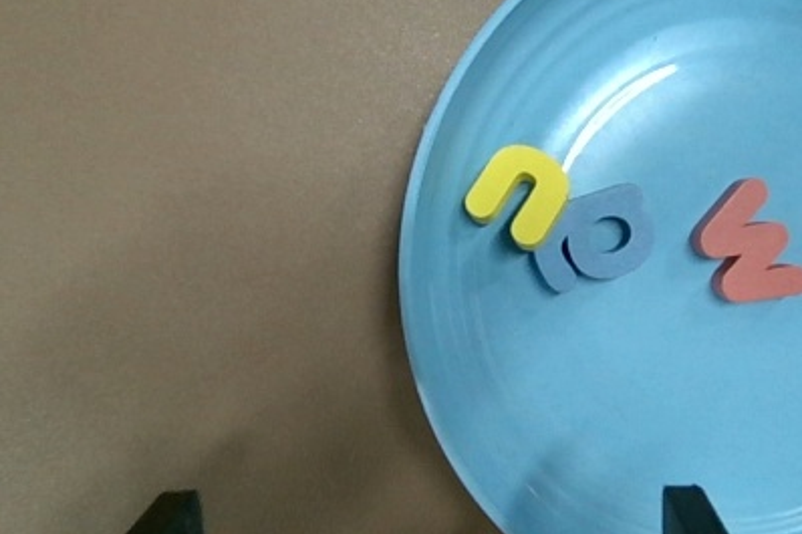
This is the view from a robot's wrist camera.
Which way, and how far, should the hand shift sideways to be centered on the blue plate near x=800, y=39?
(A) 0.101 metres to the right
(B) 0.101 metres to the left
A
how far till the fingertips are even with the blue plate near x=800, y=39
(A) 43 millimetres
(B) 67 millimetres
B
